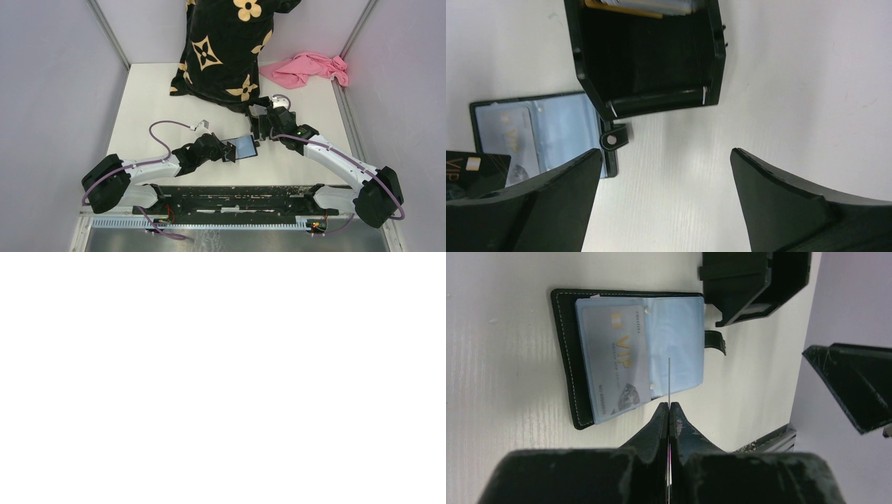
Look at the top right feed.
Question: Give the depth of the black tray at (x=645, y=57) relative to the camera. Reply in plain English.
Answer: Along the camera's viewing axis, the black tray at (x=645, y=57) is 25.3 centimeters out.

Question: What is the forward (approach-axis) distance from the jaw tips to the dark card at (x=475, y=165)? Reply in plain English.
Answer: Ignoring sideways offset, the dark card at (x=475, y=165) is ahead of the fingertips along the gripper's axis by 2.0 centimeters.

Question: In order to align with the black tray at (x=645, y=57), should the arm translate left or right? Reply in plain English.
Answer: Relative to my fingers, the black tray at (x=645, y=57) is on my left.

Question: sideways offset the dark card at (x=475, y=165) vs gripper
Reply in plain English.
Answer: Laterally, the dark card at (x=475, y=165) lies away from the gripper tips by 17.3 centimeters left.

